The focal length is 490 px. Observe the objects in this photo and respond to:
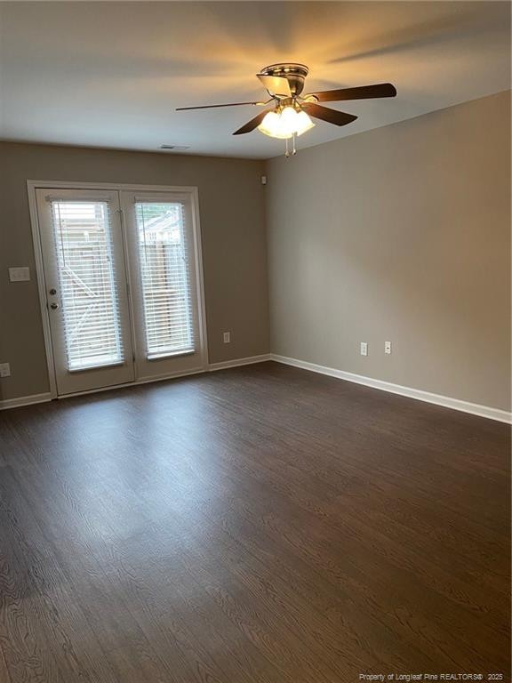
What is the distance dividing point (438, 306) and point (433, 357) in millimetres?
458

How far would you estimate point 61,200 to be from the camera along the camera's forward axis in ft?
15.7

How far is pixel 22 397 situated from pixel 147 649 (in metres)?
3.60

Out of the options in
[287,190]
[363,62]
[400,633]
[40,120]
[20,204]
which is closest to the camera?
[400,633]

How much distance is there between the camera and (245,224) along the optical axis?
594 cm

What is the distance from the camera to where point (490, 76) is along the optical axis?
3170mm

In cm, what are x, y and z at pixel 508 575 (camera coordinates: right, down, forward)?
(107, 100, 210)

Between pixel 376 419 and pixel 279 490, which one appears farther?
pixel 376 419

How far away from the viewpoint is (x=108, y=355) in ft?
17.1

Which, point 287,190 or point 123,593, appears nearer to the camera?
point 123,593

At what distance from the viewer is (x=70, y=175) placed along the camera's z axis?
480cm

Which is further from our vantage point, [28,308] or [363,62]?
[28,308]

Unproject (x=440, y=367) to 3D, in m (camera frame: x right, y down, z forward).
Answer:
(1.60, 0.23, 4.28)

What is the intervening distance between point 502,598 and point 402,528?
0.58 m

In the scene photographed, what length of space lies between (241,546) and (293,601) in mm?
450

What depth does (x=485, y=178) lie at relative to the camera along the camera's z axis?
12.2 ft

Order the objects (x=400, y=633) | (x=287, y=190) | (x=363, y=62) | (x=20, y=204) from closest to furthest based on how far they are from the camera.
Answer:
(x=400, y=633)
(x=363, y=62)
(x=20, y=204)
(x=287, y=190)

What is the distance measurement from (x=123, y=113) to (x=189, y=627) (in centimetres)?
341

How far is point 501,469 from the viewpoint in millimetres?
3078

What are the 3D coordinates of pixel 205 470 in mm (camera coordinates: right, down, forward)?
(-329, 841, 3232)

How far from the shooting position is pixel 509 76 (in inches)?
125

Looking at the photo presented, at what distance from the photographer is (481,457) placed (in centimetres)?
325

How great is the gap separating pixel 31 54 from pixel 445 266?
325 centimetres
